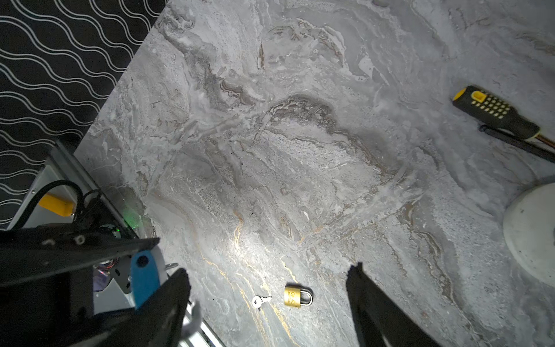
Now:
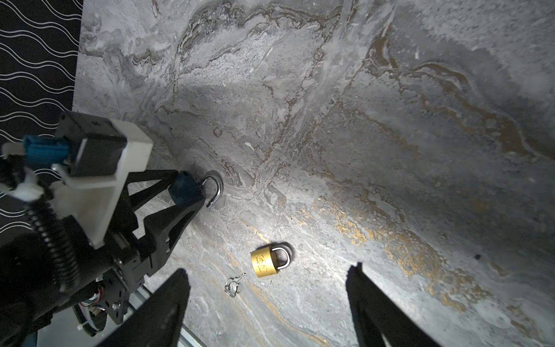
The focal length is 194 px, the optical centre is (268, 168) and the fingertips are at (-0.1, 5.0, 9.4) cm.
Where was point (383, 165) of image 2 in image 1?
[386, 272]
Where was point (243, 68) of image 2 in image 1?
[321, 162]
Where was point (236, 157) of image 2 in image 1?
[293, 217]
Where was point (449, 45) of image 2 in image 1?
[439, 230]
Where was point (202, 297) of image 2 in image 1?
[226, 300]
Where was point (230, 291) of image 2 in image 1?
[256, 304]
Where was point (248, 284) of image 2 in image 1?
[271, 305]
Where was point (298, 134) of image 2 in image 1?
[343, 228]
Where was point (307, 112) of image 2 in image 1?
[354, 218]
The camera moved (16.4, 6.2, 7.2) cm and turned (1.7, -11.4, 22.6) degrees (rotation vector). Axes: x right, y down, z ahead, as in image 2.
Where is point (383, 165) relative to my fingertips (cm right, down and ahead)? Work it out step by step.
Same point in image 1: (386, 272)
Lens distortion: small
With the camera's turn undone = (386, 272) rotated by (-1.7, 11.4, -22.6) degrees = (490, 227)
Disparity in x = 490 - 383 = 107 px
Pixels from centre = 490 - 268 = 222 px
Depth = (focal length · move right - pixels from centre · move ahead) / disparity = (194 · 16.4 - 222 · 7.2) / 107 = (3181.6 - 1598.4) / 107 = 1583.2 / 107 = 14.8 cm
Right of the camera = (x - centre x) · depth / focal length = (383 - 268) · 14.8 / 194 = 8.8 cm
Down from the camera = (y - centre y) · depth / focal length = (165 - 168) · 14.8 / 194 = -0.2 cm
Offset = (right, down, depth) - fingertips = (8.8, -0.2, 14.8) - (-0.1, 5.0, 9.4) = (8.9, -5.2, 5.4) cm
Between the fingers? no
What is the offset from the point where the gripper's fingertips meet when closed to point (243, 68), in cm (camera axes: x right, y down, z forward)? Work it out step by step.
Same point in image 1: (321, 162)
Lens distortion: small
With the camera's turn undone = (321, 162) rotated by (-1.7, 11.4, -22.6) degrees = (358, 138)
Disparity in x = 358 - 243 = 115 px
Pixels from centre = 358 - 268 = 90 px
Depth = (focal length · move right - pixels from centre · move ahead) / disparity = (194 · 16.4 - 90 · 7.2) / 115 = (3181.6 - 648) / 115 = 2533.6 / 115 = 22.0 cm
Right of the camera ≈ -2.7 cm
Down from the camera ≈ -10.6 cm
Offset = (right, down, depth) - fingertips = (-2.7, -10.6, 22.0) - (-0.1, 5.0, 9.4) = (-2.6, -15.6, 12.6) cm
Between the fingers? no
